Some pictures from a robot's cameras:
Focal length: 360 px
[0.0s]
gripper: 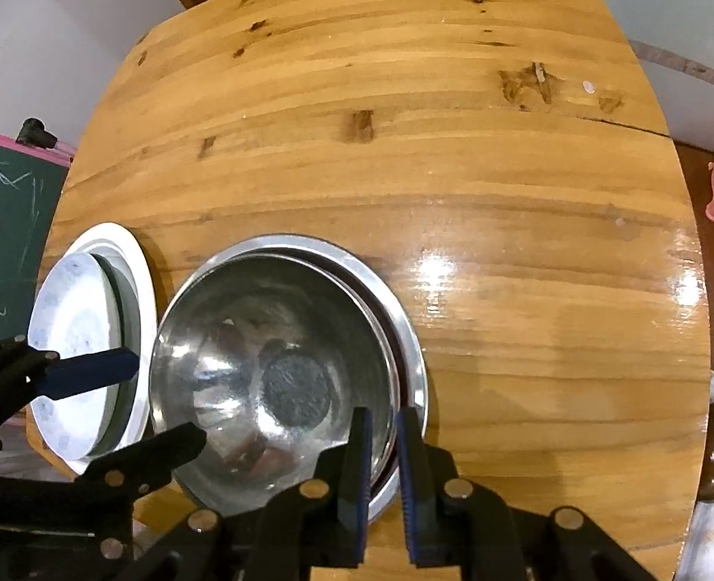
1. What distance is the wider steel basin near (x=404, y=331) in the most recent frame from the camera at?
14.3 centimetres
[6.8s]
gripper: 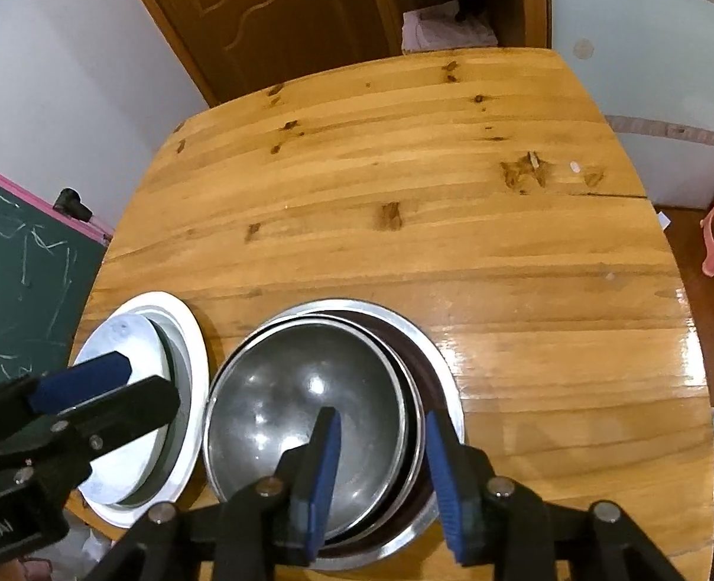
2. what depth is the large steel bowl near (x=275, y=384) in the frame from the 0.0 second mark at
17.4 centimetres
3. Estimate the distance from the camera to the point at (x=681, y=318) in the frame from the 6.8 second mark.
18.4 centimetres
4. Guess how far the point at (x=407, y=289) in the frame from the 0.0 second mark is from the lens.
20.3 centimetres
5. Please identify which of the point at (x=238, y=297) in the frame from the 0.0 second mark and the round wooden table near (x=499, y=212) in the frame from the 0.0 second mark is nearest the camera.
The point at (x=238, y=297) in the frame from the 0.0 second mark
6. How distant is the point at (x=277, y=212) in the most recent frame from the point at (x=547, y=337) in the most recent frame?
26.9 centimetres
